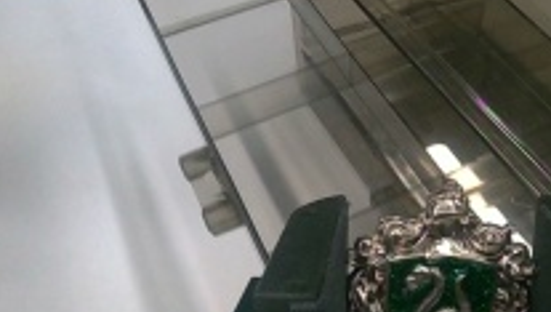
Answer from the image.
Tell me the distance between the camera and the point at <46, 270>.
About 28.9 cm.
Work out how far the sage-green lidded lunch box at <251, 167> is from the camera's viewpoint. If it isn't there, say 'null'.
null
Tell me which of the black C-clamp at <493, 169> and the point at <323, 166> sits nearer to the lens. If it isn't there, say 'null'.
null
